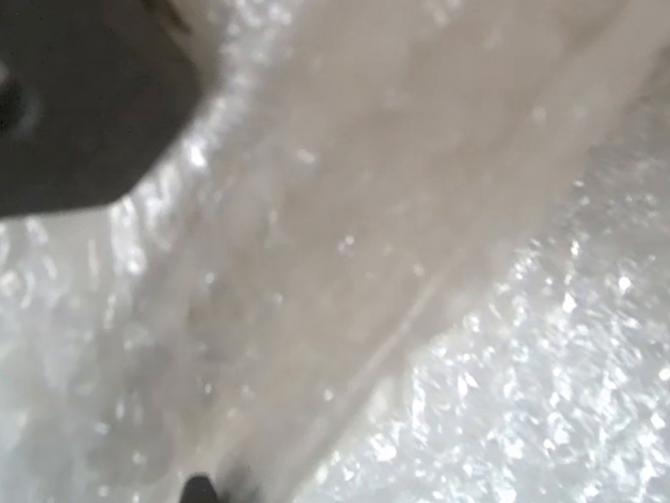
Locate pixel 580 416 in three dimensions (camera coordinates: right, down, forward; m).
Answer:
(0.049, 0.030, 0.159)

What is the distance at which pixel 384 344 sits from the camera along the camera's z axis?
15.4 cm

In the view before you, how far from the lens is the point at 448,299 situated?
14.9 cm

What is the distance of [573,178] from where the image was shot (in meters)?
0.138

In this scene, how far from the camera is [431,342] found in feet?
0.505

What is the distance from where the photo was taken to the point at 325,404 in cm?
16.0

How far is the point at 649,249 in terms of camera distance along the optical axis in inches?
5.65

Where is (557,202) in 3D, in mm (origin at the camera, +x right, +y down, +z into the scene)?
(41, -10, 140)

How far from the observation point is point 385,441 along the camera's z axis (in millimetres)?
166

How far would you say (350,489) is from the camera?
6.80 inches

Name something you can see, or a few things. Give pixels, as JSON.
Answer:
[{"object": "wrap", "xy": [326, 354]}]
